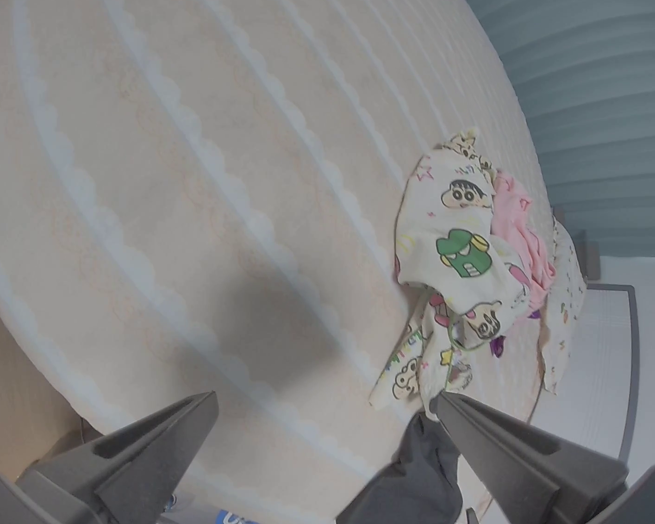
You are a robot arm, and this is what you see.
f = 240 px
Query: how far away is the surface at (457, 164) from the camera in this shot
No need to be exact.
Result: 0.23 m
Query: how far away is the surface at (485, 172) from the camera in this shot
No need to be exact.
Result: 0.29 m
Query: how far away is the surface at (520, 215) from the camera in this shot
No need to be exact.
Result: 0.28 m
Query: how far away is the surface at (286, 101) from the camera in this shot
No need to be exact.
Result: 0.17 m
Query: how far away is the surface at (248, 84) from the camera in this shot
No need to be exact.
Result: 0.15 m
